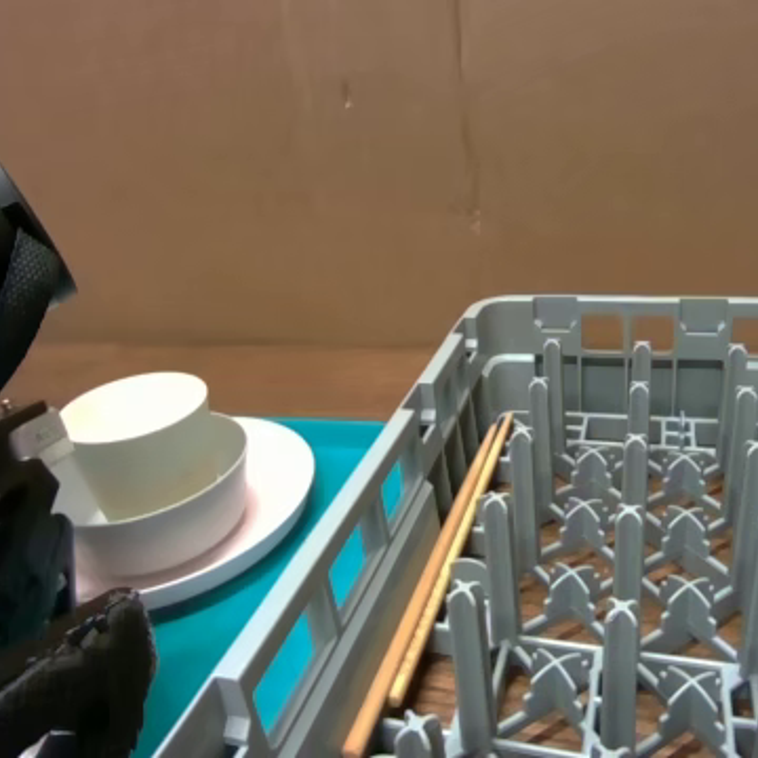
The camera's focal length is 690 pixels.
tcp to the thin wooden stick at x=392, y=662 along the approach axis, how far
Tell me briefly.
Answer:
Still 5.4 in.
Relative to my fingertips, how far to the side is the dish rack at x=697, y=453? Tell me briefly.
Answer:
Roughly 5.4 in right.
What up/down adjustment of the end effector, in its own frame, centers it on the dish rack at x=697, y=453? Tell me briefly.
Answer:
It's 5.9 in down.
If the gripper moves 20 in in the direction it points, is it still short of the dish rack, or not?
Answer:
no
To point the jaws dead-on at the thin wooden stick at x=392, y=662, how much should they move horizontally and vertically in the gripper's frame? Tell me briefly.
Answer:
The gripper should go 1.4 in left and 6.1 in down.
